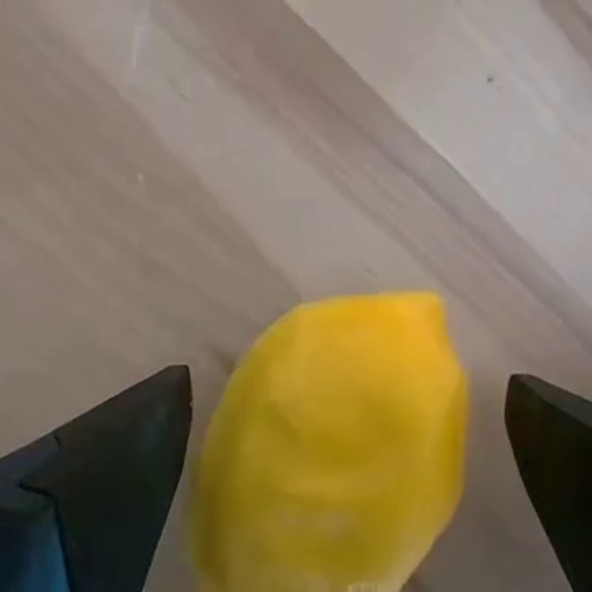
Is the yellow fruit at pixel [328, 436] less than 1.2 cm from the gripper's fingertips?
no

